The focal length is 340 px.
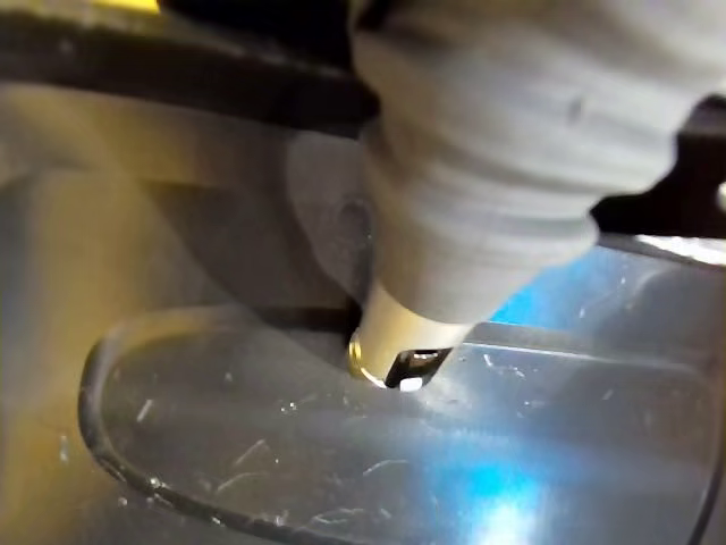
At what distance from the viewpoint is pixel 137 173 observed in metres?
0.096

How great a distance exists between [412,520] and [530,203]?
0.354ft

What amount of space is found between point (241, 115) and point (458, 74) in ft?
0.192

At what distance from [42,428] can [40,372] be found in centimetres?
1.5

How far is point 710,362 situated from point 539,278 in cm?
7.9

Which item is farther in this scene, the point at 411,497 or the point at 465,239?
the point at 411,497

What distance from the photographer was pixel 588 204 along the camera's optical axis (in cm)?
6.5

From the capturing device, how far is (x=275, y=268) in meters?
0.098

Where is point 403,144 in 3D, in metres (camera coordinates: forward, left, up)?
(0.072, -0.007, 0.029)

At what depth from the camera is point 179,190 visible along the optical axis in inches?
3.79

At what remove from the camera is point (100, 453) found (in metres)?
0.097

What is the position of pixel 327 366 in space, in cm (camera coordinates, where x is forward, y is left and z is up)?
(10.4, 1.4, -2.6)

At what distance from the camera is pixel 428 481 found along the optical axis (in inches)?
4.31

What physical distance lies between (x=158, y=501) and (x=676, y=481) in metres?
0.180

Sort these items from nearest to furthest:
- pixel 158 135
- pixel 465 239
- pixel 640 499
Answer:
pixel 465 239
pixel 158 135
pixel 640 499

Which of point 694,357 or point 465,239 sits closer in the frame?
point 465,239

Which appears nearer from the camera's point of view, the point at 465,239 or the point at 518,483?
the point at 465,239

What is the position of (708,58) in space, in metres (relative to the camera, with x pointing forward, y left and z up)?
(0.058, -0.059, 0.039)

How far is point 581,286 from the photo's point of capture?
0.113m

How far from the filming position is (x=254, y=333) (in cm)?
10.3

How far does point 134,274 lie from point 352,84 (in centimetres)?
8.3

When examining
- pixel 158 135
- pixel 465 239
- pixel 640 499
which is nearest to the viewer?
pixel 465 239

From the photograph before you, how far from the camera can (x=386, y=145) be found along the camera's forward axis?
0.245 ft
